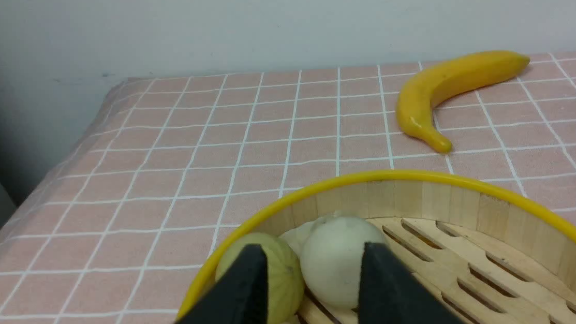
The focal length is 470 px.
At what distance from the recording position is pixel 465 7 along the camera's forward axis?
51.3 centimetres

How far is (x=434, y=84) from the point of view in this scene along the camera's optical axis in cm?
44.2

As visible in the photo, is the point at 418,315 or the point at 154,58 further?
the point at 154,58

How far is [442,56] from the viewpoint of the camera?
55.0 cm

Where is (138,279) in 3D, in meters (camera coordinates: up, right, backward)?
(-0.083, -0.106, -0.336)

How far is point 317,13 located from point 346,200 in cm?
31.0

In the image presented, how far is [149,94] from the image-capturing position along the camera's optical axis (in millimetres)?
575

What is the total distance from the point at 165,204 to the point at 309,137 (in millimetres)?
148

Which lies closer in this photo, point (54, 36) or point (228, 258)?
point (228, 258)

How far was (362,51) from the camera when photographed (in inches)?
22.17

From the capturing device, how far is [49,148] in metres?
0.729

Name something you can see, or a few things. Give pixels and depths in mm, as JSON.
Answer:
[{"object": "steamer", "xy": [410, 176], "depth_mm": 292}]

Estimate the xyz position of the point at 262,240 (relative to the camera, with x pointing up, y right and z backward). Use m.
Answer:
(-0.044, -0.014, -0.259)

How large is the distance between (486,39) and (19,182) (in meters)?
0.732

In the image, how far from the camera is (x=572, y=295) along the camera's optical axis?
25.2 centimetres

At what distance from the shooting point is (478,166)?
38.3 cm

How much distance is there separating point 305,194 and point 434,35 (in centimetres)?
33.5

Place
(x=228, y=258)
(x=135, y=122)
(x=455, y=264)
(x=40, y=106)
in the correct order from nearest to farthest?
(x=228, y=258)
(x=455, y=264)
(x=135, y=122)
(x=40, y=106)
